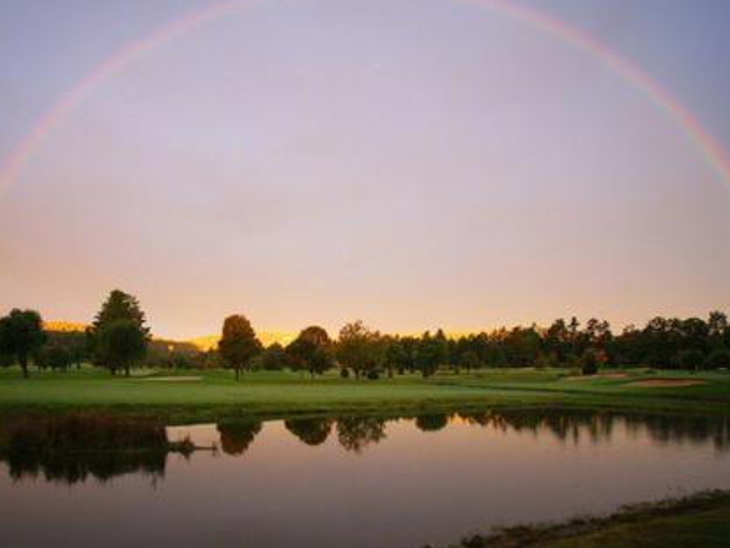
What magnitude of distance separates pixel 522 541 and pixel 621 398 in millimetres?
56101

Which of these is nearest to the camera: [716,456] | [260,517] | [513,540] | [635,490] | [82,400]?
[513,540]

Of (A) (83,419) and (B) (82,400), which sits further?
(B) (82,400)

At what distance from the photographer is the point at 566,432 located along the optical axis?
4330cm

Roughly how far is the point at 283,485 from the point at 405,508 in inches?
244

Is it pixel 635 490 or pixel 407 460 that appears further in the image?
pixel 407 460

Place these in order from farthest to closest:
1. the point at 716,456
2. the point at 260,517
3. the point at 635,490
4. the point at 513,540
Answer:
the point at 716,456
the point at 635,490
the point at 260,517
the point at 513,540

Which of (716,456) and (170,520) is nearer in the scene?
(170,520)

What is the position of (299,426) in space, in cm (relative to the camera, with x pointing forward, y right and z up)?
(4467, -539, -1251)

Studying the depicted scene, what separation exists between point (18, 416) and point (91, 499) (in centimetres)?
2003

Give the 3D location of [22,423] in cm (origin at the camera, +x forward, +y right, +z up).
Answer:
(3233, -2072, -907)

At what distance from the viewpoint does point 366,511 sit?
67.8 feet

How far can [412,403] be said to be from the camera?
5912 cm

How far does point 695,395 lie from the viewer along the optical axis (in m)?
65.4

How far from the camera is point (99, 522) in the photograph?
736 inches

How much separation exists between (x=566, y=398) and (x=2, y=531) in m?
62.9

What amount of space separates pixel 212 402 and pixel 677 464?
3721cm

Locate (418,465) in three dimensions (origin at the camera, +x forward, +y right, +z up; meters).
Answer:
(30.03, 2.81, -10.44)

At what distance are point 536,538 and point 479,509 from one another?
4.42 metres

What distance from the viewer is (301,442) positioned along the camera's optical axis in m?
37.2

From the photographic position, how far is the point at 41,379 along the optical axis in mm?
72730

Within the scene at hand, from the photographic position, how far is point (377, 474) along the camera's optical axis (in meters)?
27.4

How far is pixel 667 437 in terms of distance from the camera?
39826 millimetres
